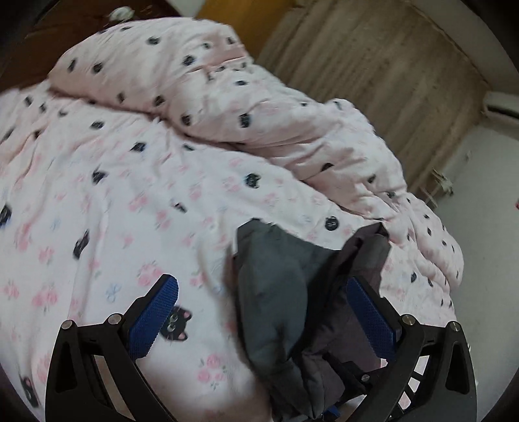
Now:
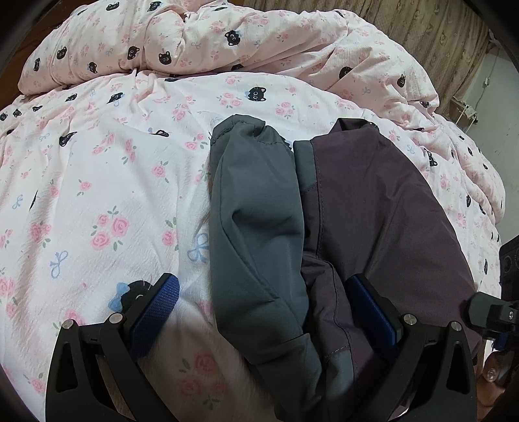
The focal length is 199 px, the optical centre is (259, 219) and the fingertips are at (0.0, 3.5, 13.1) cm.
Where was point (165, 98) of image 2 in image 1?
[182, 167]
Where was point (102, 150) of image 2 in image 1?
[137, 209]
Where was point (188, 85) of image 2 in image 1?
[202, 160]
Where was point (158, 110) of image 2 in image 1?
[178, 182]
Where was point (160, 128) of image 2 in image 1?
[180, 202]
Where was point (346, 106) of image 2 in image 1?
[318, 202]
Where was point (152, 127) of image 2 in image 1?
[174, 198]
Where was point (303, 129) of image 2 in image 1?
[280, 219]
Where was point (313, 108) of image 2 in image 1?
[291, 201]
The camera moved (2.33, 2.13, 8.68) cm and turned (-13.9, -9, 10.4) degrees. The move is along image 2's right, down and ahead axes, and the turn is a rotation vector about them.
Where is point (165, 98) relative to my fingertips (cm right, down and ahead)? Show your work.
Match in image 1: (182, 167)
Lens distortion: too large to triangulate
Estimated depth: about 20.0 cm
Right of the camera: about -12.0 cm
Down from the camera: about -15.5 cm
From the fingertips = (right, down, depth) - fingertips = (-12.0, -15.5, 20.0) - (0.0, 3.5, 13.1) = (-12.0, -19.0, 6.9) cm
Between the fingers? no
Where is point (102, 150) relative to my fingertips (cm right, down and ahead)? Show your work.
Match in image 1: (137, 209)
Lens distortion: too large to triangulate
Estimated depth: about 12.4 cm
Right of the camera: about -13.5 cm
Down from the camera: about -5.9 cm
From the fingertips = (right, down, depth) - fingertips = (-13.5, -5.9, 12.4) - (0.0, 3.5, 13.1) = (-13.5, -9.4, -0.7) cm
Between the fingers? no
